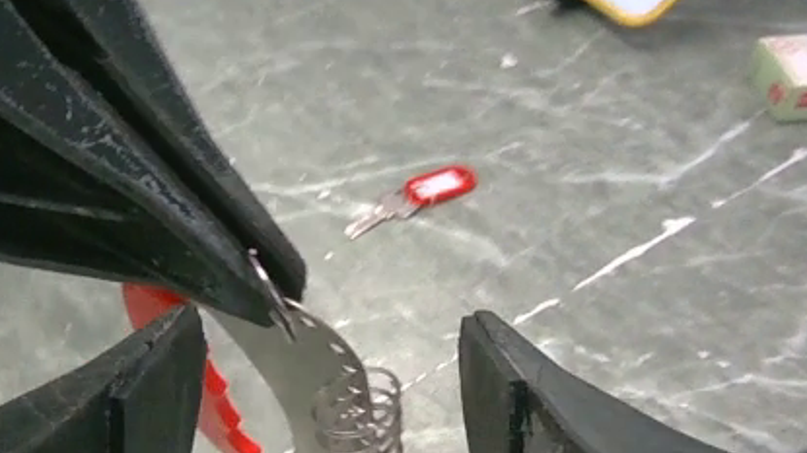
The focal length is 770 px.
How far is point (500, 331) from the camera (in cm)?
12.5
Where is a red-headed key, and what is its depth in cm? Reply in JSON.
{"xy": [444, 185], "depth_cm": 47.6}
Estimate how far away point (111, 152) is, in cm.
15.1
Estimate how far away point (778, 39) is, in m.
0.53
